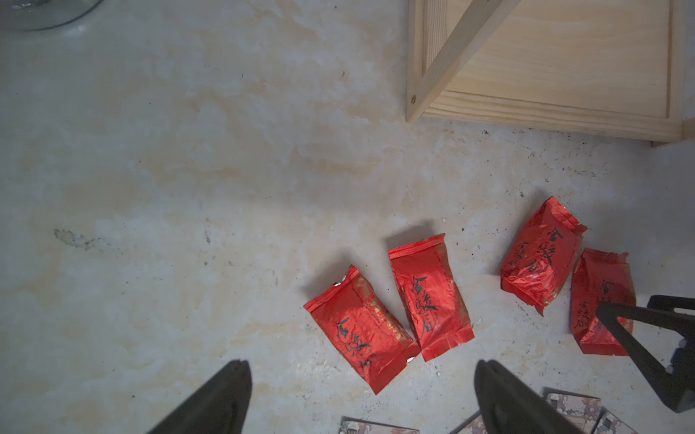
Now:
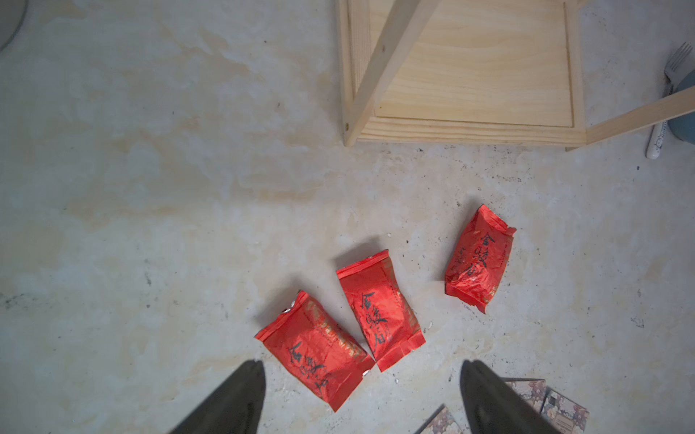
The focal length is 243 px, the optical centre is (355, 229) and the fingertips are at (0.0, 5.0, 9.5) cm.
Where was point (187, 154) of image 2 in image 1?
[252, 118]
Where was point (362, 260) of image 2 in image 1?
[416, 242]
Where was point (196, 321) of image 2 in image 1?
[247, 284]
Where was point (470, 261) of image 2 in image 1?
[533, 257]
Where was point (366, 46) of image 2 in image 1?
[442, 14]
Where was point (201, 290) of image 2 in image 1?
[254, 255]
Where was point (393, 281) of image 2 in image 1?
[447, 268]
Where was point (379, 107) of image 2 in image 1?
[450, 81]
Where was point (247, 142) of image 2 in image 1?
[310, 110]
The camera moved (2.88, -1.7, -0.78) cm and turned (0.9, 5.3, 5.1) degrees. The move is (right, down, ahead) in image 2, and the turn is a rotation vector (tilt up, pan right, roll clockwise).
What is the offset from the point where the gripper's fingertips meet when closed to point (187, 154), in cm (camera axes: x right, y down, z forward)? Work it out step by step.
Same point in image 1: (252, 118)
Lens distortion: small
Corrected for the turn = (252, 118) rotated by (-0.9, -5.3, -5.1) degrees = (215, 128)
Shift in x = 215 - 187 = 28 px
Pixels from centre = 215 - 355 = -140 px
Depth = (focal length * move right - pixels from centre * move ahead) / shift = (243 * 2.88 - (-140) * (-0.78)) / 28 = (699.84 - 109.2) / 28 = 590.64 / 28 = 21.1 cm
Right of the camera: about -14.6 cm
Down from the camera: about -6.1 cm
Offset = (right, down, depth) - fingertips = (-14.6, -6.1, 21.1) - (0.0, 5.0, 9.5) = (-14.6, -11.1, 11.6) cm
If I closed now, would that point be between the fingertips? no
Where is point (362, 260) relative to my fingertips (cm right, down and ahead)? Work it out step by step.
Same point in image 1: (416, 242)
Lens distortion: small
Corrected for the turn = (416, 242) rotated by (-0.9, -5.3, -5.1) degrees = (394, 241)
Shift in x = 394 - 362 = 32 px
Pixels from centre = 394 - 355 = 39 px
Depth = (focal length * move right - pixels from centre * move ahead) / shift = (243 * 2.88 - 39 * (-0.78)) / 32 = (699.84 - (-30.42)) / 32 = 730.26 / 32 = 22.8 cm
Right of the camera: about 0.7 cm
Down from the camera: about 2.7 cm
Offset = (right, down, depth) - fingertips = (0.7, 2.7, 22.8) - (0.0, 5.0, 9.5) = (0.7, -2.3, 13.3) cm
If I closed now, would that point be between the fingertips? no
